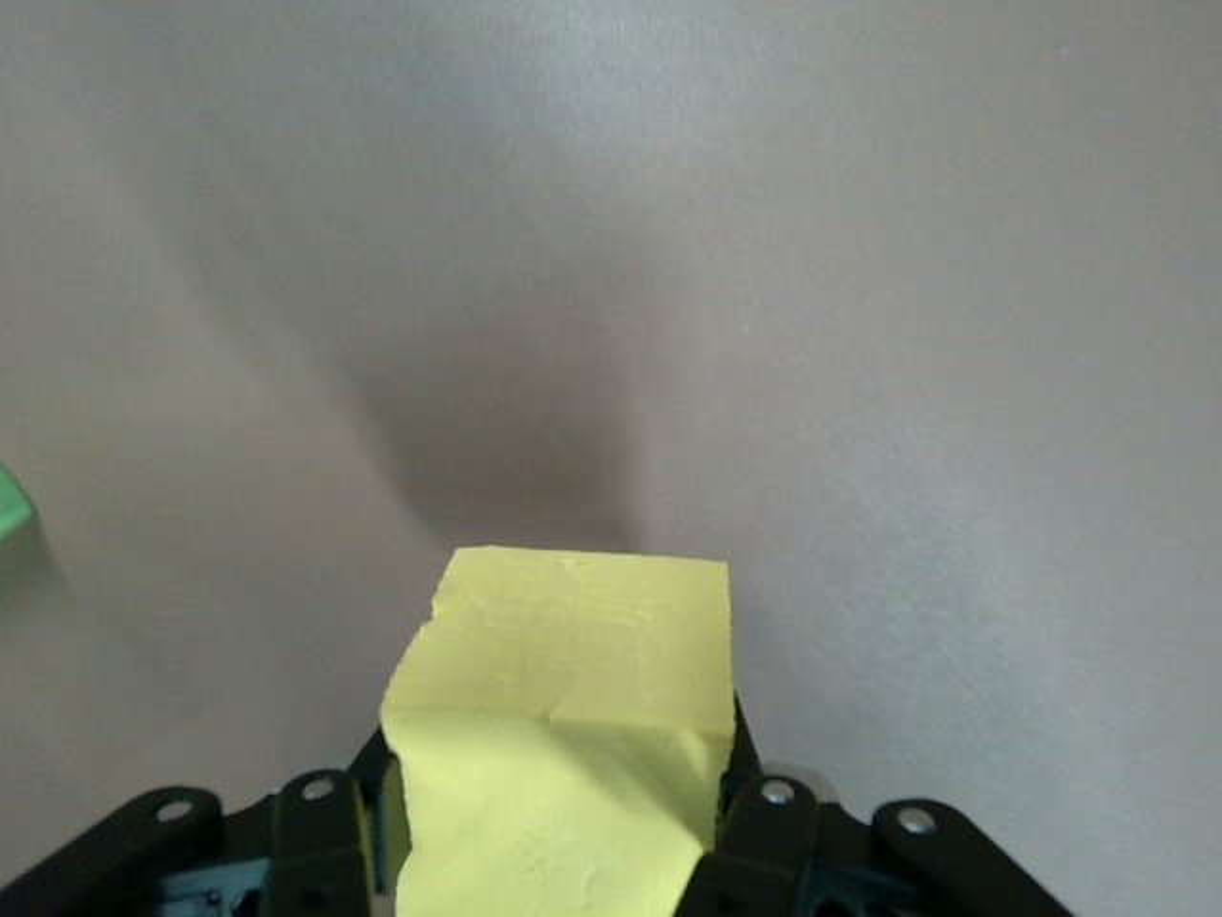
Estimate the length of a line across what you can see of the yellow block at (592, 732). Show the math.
Physical span ≈ 5.8 cm
Edge pixels: (386, 732), (732, 732)
Span in the image = 732 − 386 = 346 px
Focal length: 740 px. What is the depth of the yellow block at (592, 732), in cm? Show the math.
Depth = focal length × physical span ÷ span in the image = 740 × 5.8 ÷ 346 = 12.4 cm
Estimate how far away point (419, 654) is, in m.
0.134
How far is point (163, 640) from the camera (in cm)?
27.3
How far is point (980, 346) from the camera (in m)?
0.219
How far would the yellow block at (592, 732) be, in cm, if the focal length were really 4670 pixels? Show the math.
Depth = focal length × physical span ÷ span in the image = 4670 × 5.8 ÷ 346 = 78.3 cm
